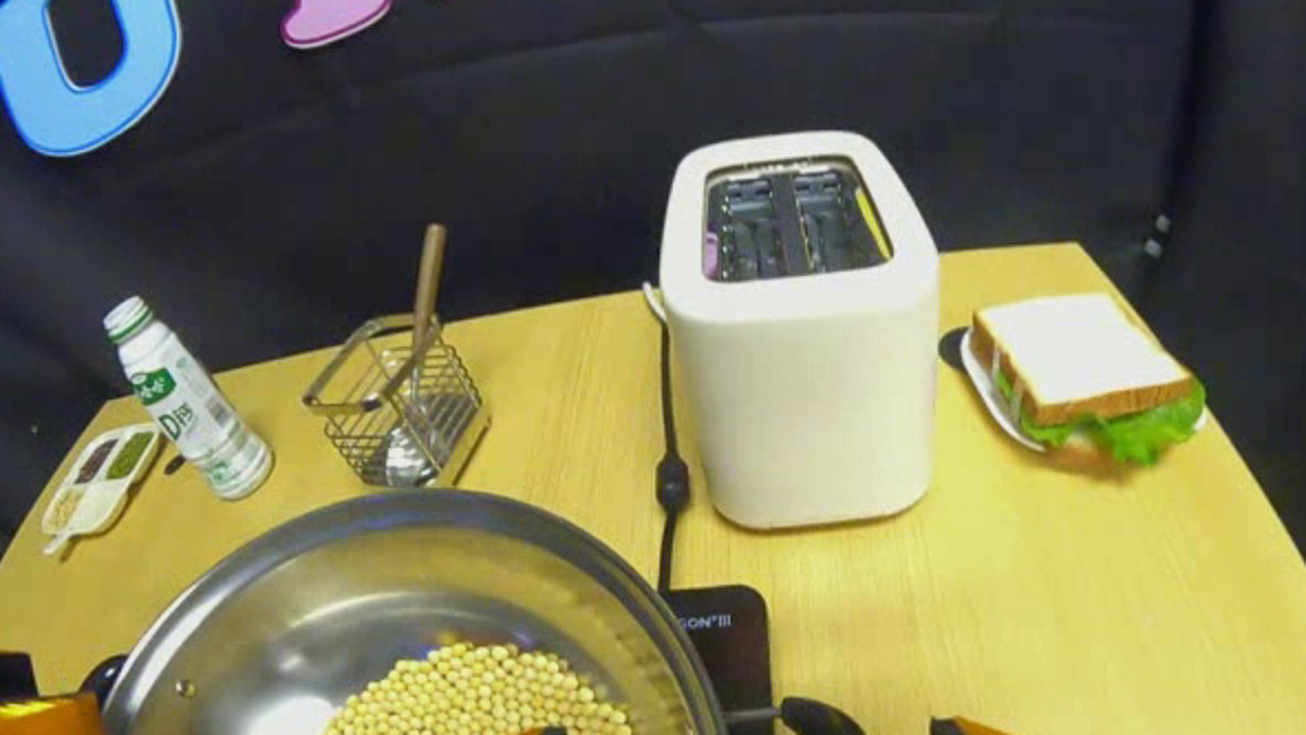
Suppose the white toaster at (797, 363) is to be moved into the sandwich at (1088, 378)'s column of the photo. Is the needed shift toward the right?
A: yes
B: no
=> A: yes
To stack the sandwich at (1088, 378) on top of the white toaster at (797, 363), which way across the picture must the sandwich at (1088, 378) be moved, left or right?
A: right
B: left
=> B: left
